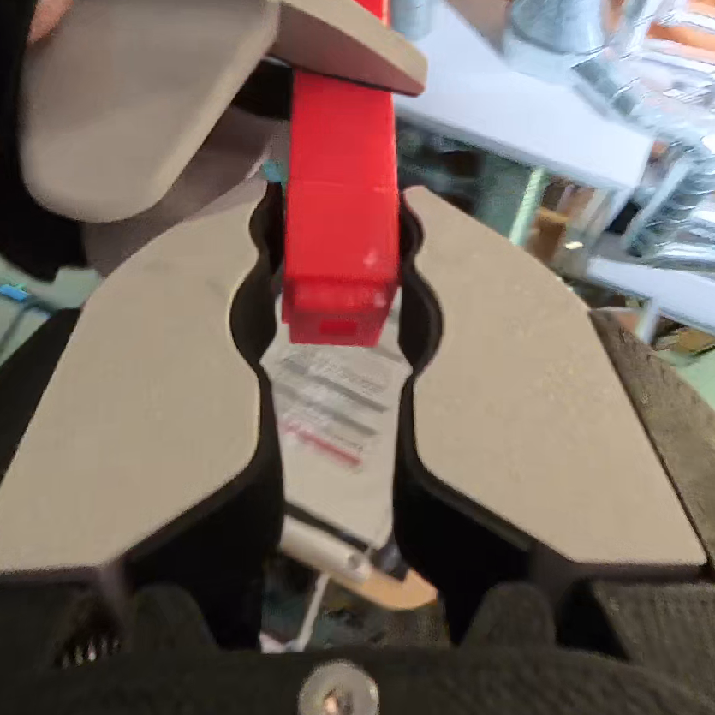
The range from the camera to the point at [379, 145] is 120 mm.
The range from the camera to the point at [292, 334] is 122 mm.
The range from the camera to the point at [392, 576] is 633 mm.
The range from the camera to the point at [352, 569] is 619 mm.
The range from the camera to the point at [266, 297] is 107 mm.
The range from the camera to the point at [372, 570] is 633 mm.
